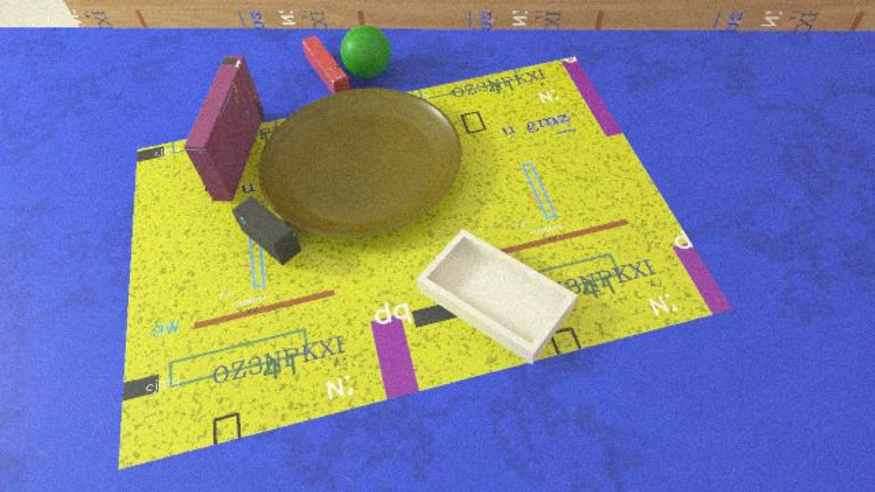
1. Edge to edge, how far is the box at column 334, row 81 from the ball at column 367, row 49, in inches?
Approximately 0.2 inches
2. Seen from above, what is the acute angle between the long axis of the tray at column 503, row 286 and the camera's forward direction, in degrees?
Approximately 47°
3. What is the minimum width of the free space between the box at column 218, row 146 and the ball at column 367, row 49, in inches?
Approximately 3.4 inches
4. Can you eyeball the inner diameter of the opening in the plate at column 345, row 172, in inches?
Approximately 6.6 inches
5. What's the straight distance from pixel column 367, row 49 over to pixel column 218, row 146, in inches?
Approximately 6.7 inches
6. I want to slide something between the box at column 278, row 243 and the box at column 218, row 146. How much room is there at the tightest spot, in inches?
Approximately 1.2 inches
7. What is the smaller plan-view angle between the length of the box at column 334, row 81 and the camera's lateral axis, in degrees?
Approximately 60°
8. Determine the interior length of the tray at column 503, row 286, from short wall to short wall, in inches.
Approximately 3.5 inches
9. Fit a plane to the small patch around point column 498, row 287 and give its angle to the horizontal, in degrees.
Approximately 0°
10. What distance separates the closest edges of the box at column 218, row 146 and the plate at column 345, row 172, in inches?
Approximately 0.7 inches
